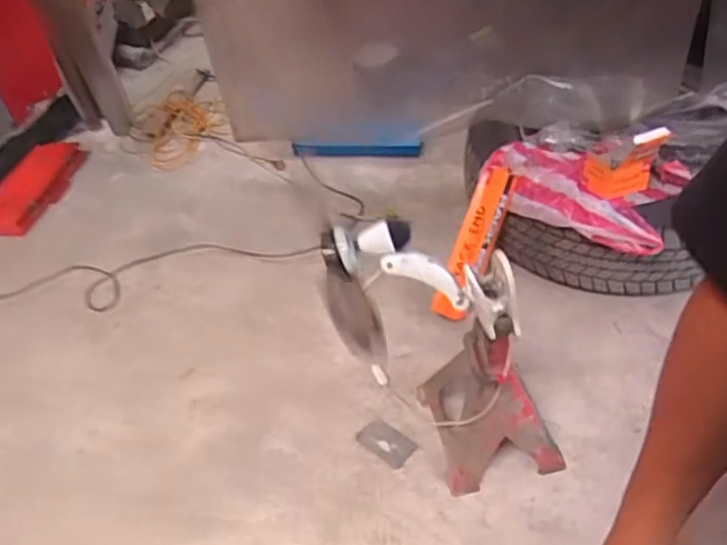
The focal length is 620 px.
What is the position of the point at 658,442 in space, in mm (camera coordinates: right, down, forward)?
(221, 127, 471)

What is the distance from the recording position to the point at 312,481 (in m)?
1.251

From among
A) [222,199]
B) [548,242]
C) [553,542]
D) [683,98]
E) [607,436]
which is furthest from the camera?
[222,199]

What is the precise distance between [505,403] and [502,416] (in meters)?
0.026

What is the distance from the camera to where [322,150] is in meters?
2.013

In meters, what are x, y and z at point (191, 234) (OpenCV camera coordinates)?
(-0.516, -0.115, 1.823)

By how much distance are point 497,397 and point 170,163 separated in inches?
56.77

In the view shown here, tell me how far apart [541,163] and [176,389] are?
0.984m

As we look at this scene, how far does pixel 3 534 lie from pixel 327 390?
2.336ft

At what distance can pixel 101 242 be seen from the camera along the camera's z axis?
1771mm

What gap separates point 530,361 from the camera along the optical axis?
1.385 metres

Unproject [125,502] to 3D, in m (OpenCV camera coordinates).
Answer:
(-0.487, 0.469, 1.241)

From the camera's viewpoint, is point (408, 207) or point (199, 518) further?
point (408, 207)

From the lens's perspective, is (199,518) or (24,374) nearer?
(199,518)

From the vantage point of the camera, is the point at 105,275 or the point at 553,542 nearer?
the point at 553,542

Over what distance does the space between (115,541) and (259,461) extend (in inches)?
12.31

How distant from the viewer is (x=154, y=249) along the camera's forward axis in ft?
5.710

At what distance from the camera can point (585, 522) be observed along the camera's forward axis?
110.3 cm

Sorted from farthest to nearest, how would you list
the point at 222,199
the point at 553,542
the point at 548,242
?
the point at 222,199
the point at 548,242
the point at 553,542

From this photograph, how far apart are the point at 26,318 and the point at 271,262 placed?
0.656 meters

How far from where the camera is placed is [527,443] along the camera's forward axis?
1.166m

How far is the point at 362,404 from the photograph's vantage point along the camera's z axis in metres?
1.334

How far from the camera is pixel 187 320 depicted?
157.5 cm
